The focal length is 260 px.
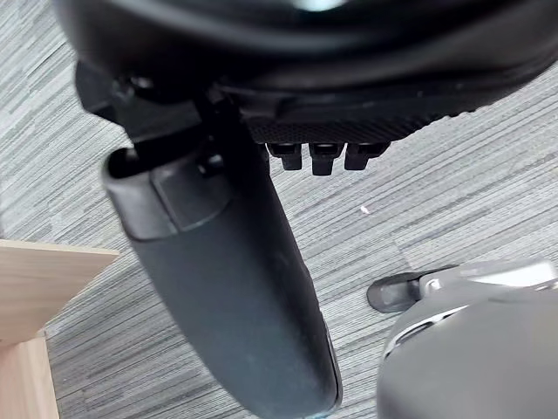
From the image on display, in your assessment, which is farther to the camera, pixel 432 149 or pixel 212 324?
pixel 432 149

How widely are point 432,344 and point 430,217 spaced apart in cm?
39.9

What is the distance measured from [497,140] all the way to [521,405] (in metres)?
0.553

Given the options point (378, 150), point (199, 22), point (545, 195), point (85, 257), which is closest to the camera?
point (199, 22)

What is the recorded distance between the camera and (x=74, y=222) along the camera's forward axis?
826 millimetres

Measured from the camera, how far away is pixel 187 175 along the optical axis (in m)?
0.046

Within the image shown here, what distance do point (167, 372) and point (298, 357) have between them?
761mm

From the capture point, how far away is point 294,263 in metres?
0.069

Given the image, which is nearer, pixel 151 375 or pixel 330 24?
pixel 330 24

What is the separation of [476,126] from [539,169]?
0.138 m

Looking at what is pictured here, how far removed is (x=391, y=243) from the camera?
552 millimetres

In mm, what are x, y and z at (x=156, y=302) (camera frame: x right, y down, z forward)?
(-349, 247, 704)

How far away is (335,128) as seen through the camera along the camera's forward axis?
66 millimetres

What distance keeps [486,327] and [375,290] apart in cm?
36.5

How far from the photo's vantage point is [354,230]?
578mm

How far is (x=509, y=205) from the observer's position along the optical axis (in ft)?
1.641

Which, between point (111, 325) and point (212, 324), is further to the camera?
point (111, 325)

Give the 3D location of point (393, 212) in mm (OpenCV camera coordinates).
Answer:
(228, 4, 558)

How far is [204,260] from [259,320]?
22 mm

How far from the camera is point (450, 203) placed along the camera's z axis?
1.736 feet

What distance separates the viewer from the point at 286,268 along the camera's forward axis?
0.066 m

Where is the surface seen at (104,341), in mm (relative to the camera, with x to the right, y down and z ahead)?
(-515, 370, 735)

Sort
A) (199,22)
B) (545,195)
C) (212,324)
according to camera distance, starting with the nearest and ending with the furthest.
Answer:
1. (199,22)
2. (212,324)
3. (545,195)
